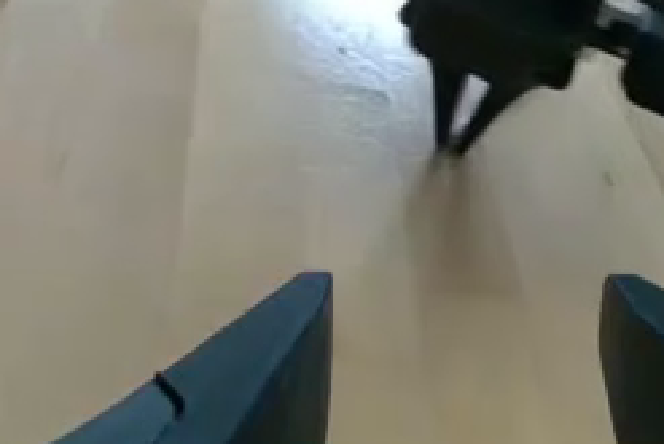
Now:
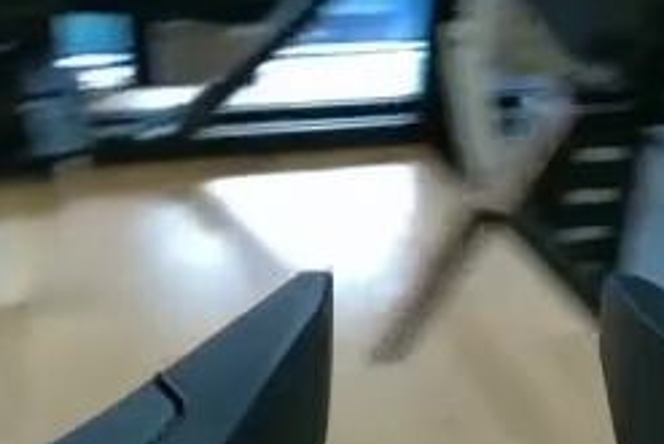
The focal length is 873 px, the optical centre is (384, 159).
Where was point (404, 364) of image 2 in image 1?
[569, 118]
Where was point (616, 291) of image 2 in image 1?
on the gripper
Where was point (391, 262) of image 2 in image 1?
hidden
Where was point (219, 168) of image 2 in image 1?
out of view
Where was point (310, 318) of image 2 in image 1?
on the gripper
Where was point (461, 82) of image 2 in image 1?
out of view
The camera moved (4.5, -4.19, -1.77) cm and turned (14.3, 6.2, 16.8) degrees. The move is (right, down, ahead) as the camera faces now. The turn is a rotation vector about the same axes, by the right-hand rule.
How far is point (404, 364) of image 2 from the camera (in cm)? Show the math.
Same point in image 1: (569, 118)
Lens distortion: small
Without the rotation = (569, 118) rotated by (-14.3, -6.2, -16.8) degrees = (487, 296)
Shift in x = 487 − 404 = 83 px
Pixels from centre = 487 − 384 = 103 px
Depth = (focal length × move right − pixels from centre × move ahead) / shift = (873 × 4.5 − 103 × (-1.77)) / 83 = (3928.5 − (-182.31)) / 83 = 4110.81 / 83 = 49.5 cm
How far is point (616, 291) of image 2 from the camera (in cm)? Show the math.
Same point in image 1: it moves with the camera, so can't triangulate
Estimated depth ≈ 10.0 cm
